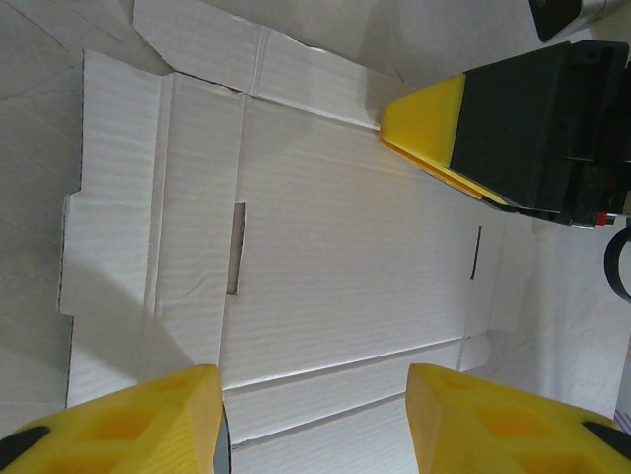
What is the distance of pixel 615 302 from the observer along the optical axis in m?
0.527

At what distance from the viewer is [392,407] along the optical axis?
0.255m

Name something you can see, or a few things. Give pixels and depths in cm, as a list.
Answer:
- sheet (345, 247): 20.8 cm

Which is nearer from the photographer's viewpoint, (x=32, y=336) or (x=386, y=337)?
(x=32, y=336)

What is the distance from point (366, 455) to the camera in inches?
9.68

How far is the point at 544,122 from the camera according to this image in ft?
0.460

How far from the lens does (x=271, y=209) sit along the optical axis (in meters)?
0.177

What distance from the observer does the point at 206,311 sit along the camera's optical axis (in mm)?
165

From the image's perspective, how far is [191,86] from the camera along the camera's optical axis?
14.8cm

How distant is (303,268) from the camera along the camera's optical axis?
0.634 ft

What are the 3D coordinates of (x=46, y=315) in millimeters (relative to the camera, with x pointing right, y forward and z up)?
(-89, 130, -26)

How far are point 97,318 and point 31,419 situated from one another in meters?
0.039

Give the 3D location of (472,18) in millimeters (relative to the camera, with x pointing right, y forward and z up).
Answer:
(105, 246, 141)

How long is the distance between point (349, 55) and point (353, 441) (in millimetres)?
220

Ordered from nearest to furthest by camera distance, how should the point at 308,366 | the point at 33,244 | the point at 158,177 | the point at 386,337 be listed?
the point at 33,244 < the point at 158,177 < the point at 308,366 < the point at 386,337

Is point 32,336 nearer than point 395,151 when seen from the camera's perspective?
Yes

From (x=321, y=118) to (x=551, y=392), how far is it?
0.428 meters

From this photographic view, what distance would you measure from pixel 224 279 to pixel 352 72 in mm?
119
